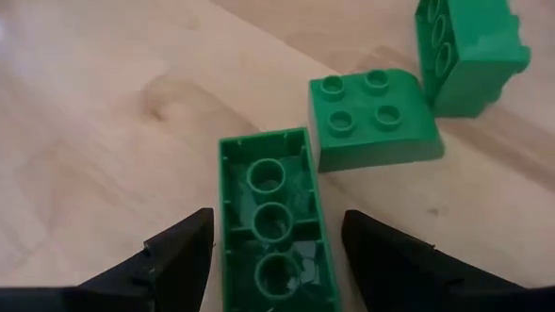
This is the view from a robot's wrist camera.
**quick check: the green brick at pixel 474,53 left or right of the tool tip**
right

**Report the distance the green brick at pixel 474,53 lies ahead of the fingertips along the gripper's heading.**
approx. 1 centimeter

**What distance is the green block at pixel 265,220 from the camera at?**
approx. 10 centimeters

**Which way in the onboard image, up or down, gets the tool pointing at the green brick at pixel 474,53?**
up

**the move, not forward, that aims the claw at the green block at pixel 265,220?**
1 centimeter left, then 1 centimeter up

